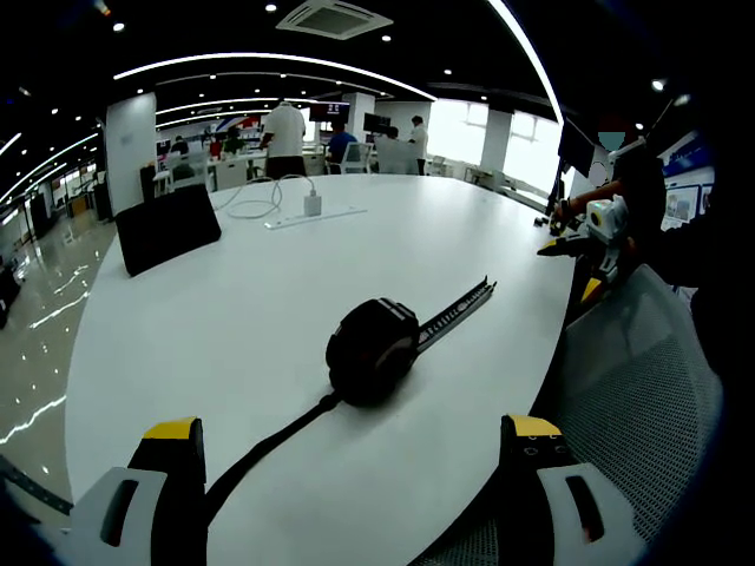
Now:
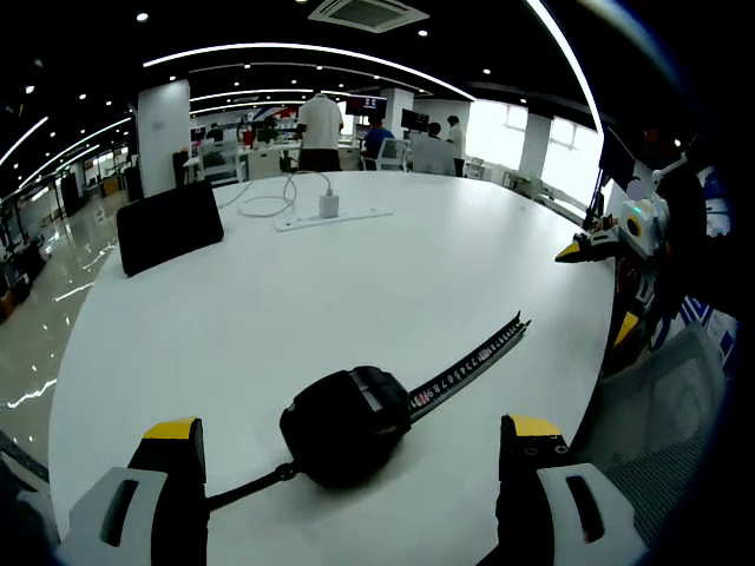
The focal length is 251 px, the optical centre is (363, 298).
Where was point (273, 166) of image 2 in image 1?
[240, 176]
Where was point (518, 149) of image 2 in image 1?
[479, 144]
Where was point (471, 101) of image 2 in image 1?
[431, 101]
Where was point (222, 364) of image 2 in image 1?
[248, 334]
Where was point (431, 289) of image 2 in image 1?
[411, 266]
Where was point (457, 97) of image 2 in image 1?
[417, 98]
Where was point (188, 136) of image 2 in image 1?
[154, 150]
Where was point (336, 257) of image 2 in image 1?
[327, 247]
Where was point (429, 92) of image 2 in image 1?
[391, 95]
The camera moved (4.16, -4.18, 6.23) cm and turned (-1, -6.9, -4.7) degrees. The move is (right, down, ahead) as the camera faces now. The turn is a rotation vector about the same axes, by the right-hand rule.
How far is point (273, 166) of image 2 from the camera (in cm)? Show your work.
Match in image 1: (240, 176)
Lens distortion: too large to triangulate
Depth by eye ≈ 278.6 cm
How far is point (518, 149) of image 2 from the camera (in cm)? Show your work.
Match in image 1: (479, 144)
Lens distortion: too large to triangulate
Depth by eye ≈ 400.1 cm
